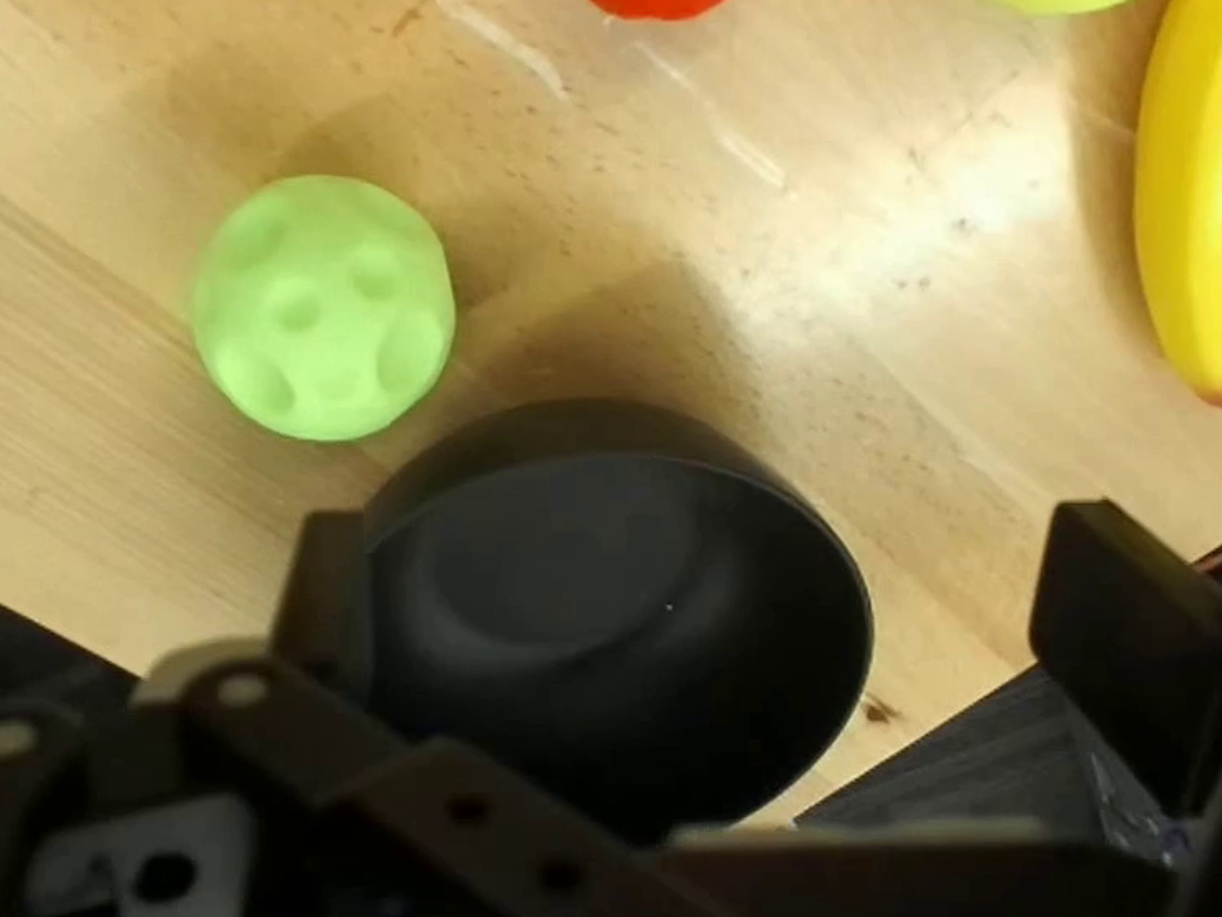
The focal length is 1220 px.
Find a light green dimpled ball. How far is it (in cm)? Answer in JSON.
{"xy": [324, 309], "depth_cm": 27.7}
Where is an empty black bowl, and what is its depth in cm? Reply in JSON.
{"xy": [605, 578], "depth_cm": 40.3}
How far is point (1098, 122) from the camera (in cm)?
32.4
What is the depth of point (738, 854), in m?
0.094
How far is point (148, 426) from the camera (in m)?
0.356
